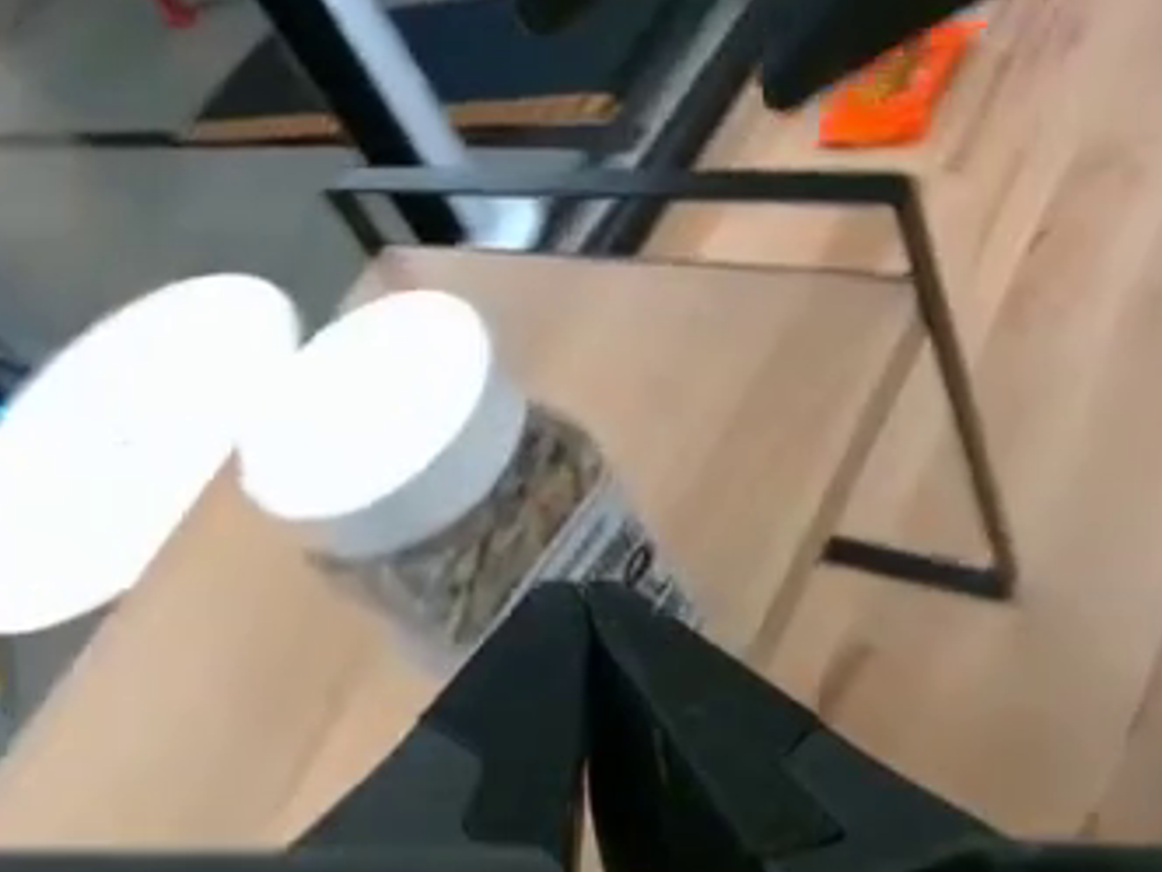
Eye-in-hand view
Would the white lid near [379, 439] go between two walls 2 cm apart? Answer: nope
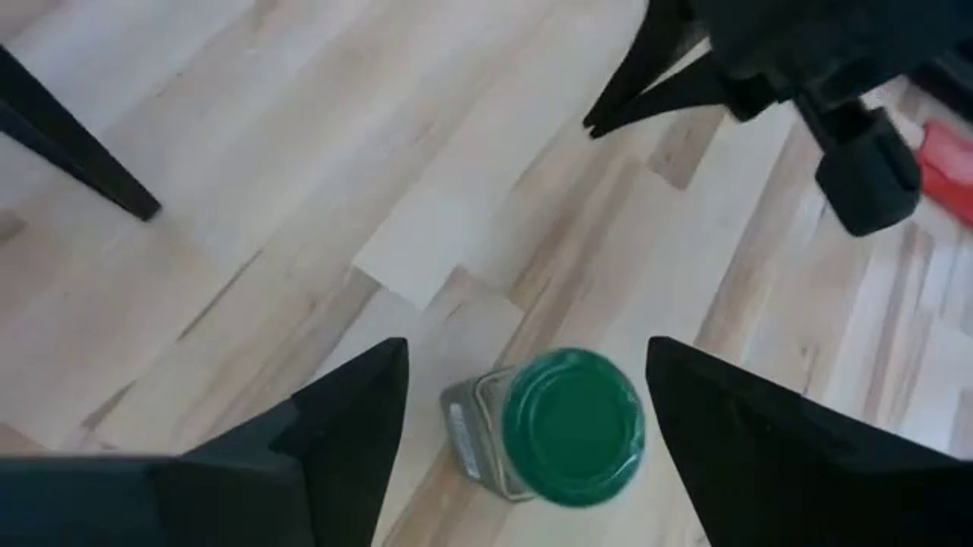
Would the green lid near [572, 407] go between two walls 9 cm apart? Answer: yep
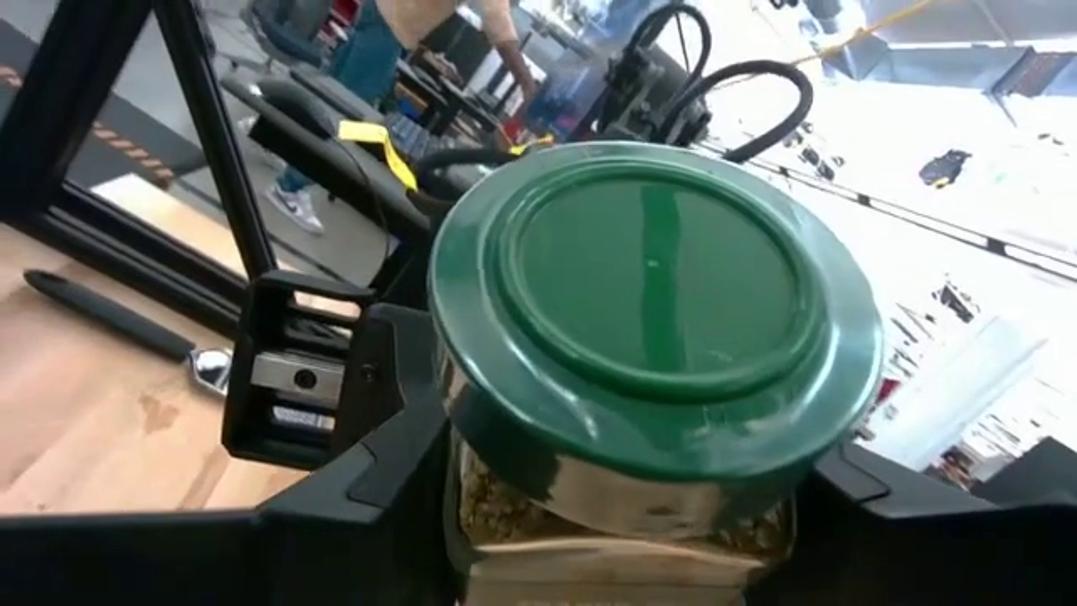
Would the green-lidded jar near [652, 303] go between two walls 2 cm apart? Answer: nope
